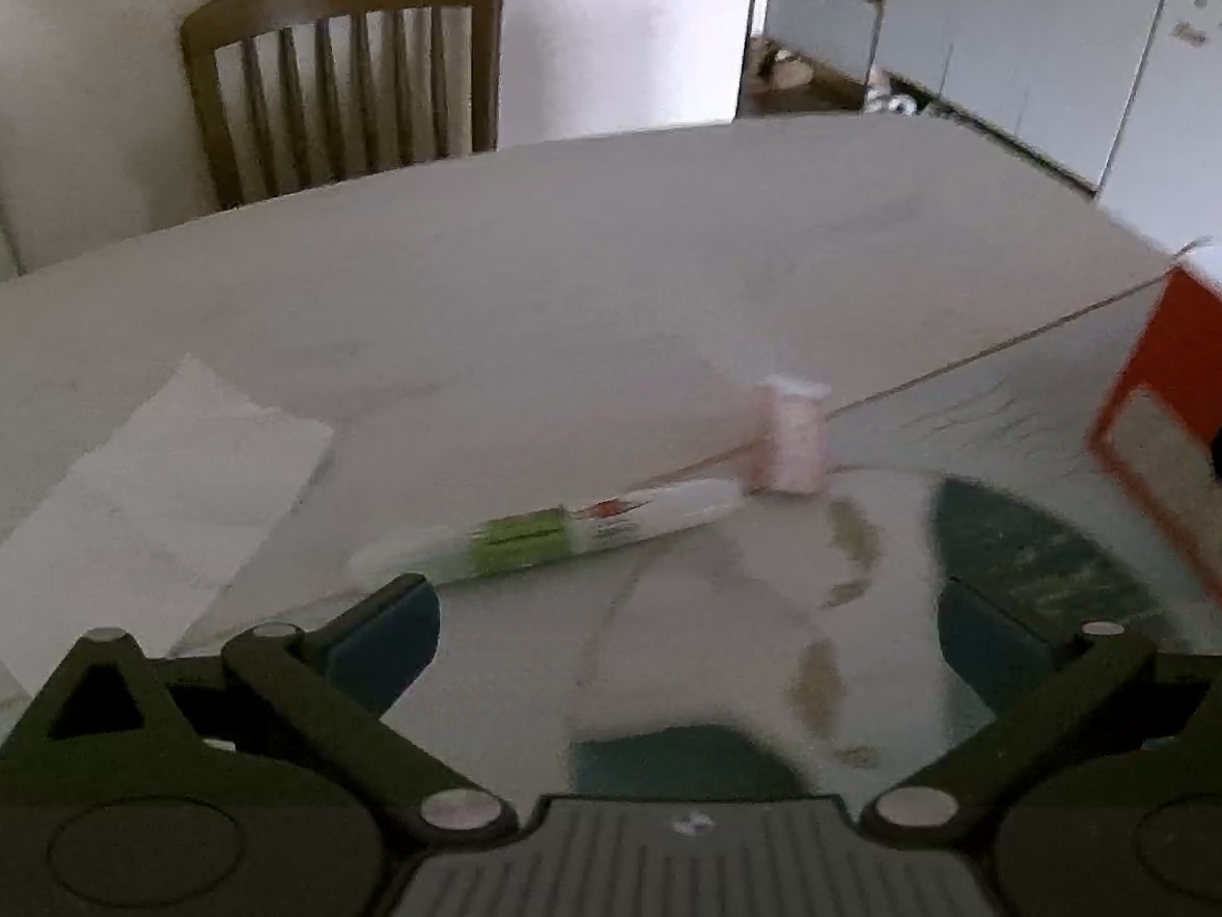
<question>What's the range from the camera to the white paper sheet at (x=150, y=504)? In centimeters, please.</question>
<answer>25.7</answer>
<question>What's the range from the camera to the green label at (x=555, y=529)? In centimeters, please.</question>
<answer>26.0</answer>
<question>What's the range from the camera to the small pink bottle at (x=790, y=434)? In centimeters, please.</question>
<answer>29.5</answer>
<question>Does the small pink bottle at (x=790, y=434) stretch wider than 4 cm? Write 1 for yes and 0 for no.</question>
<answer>0</answer>
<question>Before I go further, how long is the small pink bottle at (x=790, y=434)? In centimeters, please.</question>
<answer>4.7</answer>
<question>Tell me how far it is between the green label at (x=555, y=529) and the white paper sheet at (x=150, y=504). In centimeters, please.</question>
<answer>17.2</answer>
